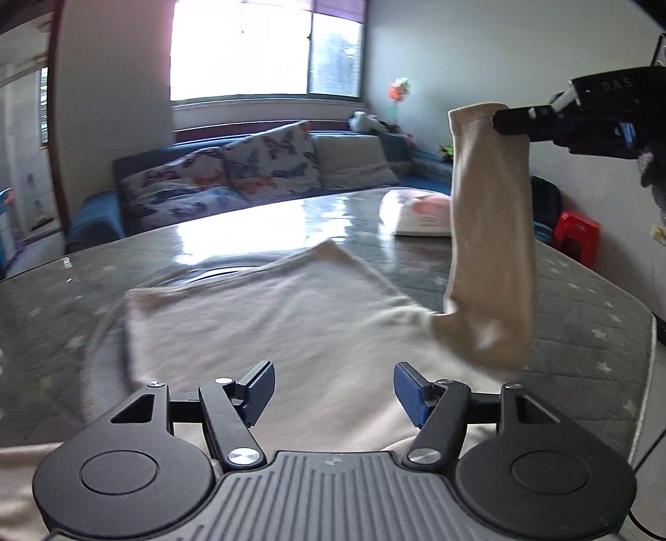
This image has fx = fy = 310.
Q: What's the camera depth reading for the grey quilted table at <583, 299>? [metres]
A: Around 0.354 m
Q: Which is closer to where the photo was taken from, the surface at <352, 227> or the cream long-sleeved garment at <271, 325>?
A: The cream long-sleeved garment at <271, 325>
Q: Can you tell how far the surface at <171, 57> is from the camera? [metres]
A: Around 1.276 m
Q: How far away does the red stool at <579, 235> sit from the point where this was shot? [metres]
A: Around 1.418 m
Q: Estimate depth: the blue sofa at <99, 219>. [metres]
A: Around 0.900 m
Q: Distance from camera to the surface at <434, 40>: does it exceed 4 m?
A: No
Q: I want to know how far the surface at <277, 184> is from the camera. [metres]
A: Around 1.798 m
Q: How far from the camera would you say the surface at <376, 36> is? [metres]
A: Around 2.372 m
